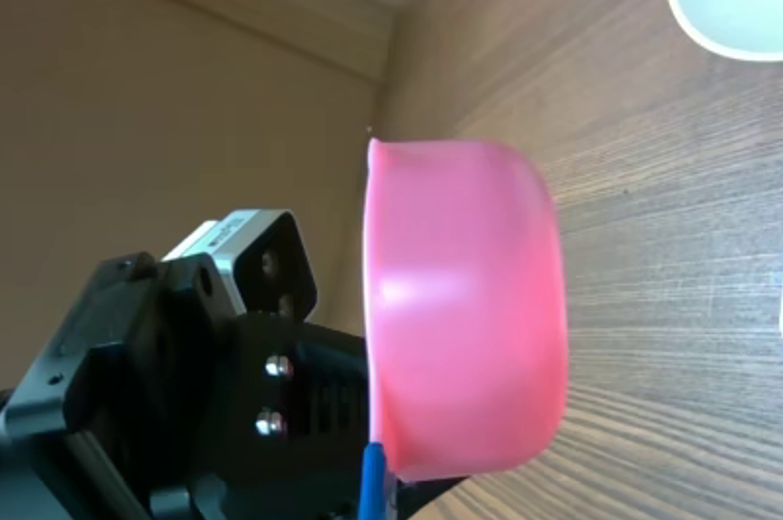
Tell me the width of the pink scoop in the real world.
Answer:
Just about 3.6 centimetres.
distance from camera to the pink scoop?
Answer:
Around 11.1 centimetres.
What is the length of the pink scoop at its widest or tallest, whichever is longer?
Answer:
Roughly 6.5 centimetres.
